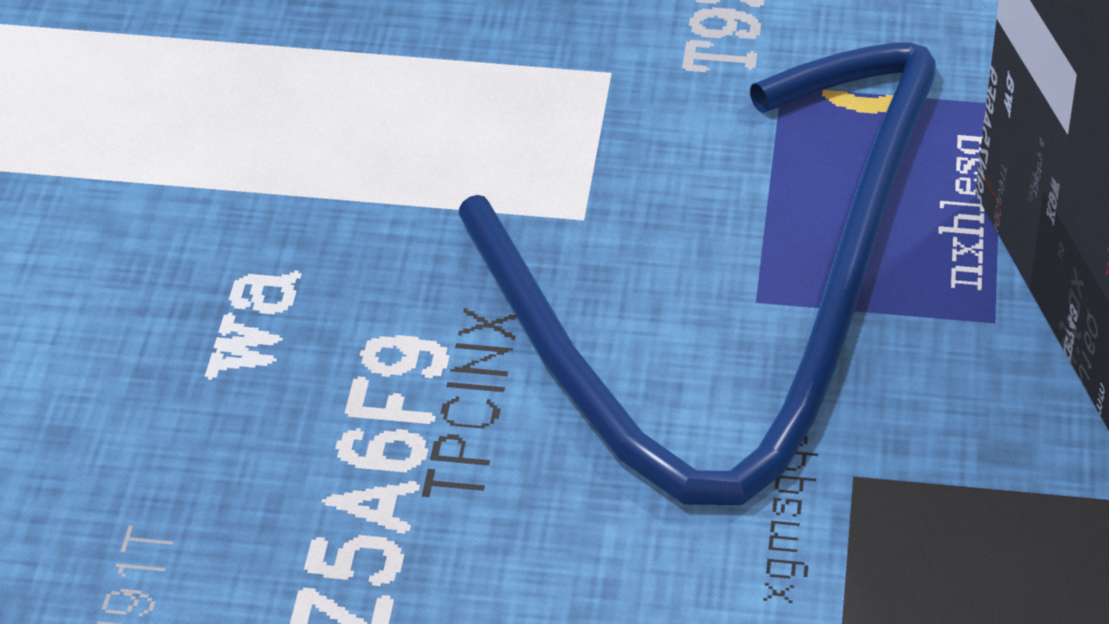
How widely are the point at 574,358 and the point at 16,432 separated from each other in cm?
9.9

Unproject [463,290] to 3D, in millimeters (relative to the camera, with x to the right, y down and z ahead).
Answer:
(-17, -4, 567)

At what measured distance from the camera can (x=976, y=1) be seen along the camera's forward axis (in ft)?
2.087

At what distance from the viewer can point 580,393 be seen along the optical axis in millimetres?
539

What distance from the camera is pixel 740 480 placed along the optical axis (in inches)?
20.51

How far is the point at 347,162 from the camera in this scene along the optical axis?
0.595 meters

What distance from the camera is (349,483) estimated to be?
20.81 inches

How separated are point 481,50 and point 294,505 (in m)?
0.134

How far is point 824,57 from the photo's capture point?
611mm

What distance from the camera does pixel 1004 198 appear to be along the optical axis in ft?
1.875

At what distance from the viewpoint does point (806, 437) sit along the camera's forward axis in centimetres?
53.8

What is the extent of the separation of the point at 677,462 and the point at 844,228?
0.074m

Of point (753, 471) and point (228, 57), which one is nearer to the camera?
point (753, 471)

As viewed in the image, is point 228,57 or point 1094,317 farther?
point 228,57

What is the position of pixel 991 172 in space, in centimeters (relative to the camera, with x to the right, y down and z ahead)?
(8.2, -2.6, 57.6)

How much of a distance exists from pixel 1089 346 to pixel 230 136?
174 mm

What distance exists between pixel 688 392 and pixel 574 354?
0.021 m

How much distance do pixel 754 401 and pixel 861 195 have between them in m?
0.056

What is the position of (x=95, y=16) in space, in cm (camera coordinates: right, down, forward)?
(-9.4, -6.1, 63.1)

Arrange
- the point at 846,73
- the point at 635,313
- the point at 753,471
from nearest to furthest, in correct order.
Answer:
the point at 753,471, the point at 635,313, the point at 846,73

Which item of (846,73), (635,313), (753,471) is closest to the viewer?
(753,471)

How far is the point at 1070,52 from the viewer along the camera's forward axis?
1.729 ft
